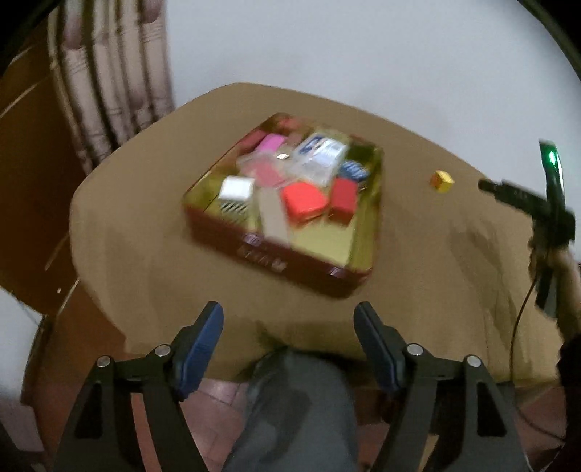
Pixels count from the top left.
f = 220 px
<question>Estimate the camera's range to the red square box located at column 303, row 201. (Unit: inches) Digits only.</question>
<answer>9.6</answer>
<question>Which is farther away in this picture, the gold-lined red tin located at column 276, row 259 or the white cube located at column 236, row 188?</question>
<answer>white cube</answer>
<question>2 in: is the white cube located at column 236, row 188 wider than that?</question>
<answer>no</answer>
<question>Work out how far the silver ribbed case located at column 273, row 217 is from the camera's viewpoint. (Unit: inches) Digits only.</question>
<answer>8.5</answer>
